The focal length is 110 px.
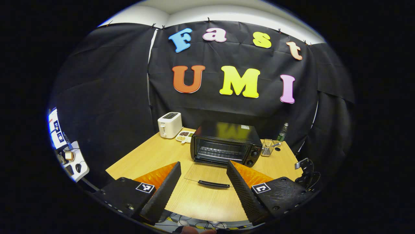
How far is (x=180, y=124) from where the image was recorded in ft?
2.654

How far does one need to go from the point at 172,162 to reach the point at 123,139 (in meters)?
0.607

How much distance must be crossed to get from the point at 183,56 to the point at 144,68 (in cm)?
39.7

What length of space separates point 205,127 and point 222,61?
2.039 feet

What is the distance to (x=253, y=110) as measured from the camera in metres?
0.770

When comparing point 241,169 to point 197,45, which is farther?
point 197,45

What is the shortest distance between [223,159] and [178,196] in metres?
0.295

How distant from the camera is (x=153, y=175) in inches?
3.65

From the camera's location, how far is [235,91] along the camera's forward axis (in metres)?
0.762

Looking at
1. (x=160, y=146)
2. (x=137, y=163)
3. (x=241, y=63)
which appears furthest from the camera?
(x=241, y=63)

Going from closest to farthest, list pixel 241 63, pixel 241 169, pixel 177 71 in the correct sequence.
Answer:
1. pixel 241 169
2. pixel 241 63
3. pixel 177 71

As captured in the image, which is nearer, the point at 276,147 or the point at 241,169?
the point at 241,169

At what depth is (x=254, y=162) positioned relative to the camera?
412 millimetres

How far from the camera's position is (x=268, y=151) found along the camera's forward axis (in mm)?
521

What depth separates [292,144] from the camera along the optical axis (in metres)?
0.760

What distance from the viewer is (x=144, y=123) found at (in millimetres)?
890

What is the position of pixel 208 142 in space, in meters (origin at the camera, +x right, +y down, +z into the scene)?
(0.009, 0.144, 0.583)

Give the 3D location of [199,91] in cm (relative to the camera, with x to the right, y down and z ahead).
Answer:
(-6.4, -26.1, 82.5)

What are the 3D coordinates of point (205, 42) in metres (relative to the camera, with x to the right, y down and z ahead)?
(-0.017, -0.762, 0.660)

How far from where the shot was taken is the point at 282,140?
605 mm

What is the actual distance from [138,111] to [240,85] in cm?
92.2

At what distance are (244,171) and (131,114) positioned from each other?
3.177 feet

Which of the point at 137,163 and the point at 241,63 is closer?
the point at 137,163
